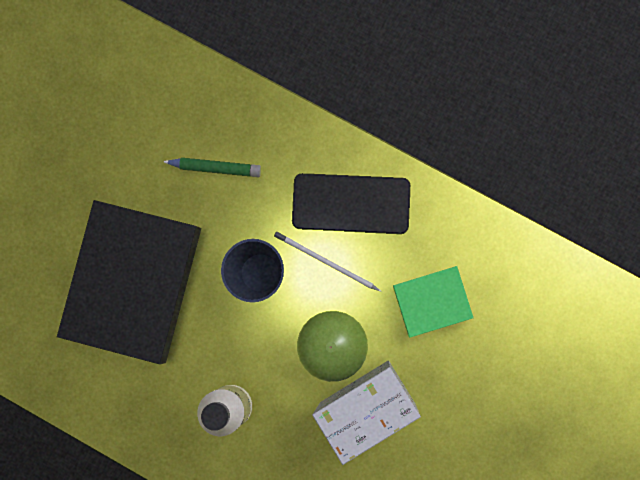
**From this vantage point, how far off is the marker near (216, 167)?
(a) 2.23 m (b) 1.25 m**
(b) 1.25 m

**i need the depth for the pen near (326, 261)
(a) 1.85 m (b) 1.24 m (c) 0.83 m (d) 2.76 m**
(b) 1.24 m

**Does the box near (129, 282) sit beyond the 0.6 m mark from the camera?
(a) Yes (b) No**
(a) Yes

**Along the viewing direction, how far away is the spot at pixel (94, 309)?
(a) 2.29 m (b) 0.35 m (c) 1.23 m (d) 0.66 m**
(c) 1.23 m

**Quick one: depth of the spot at pixel (24, 73)?
(a) 1.29 m (b) 0.58 m (c) 0.87 m**
(a) 1.29 m

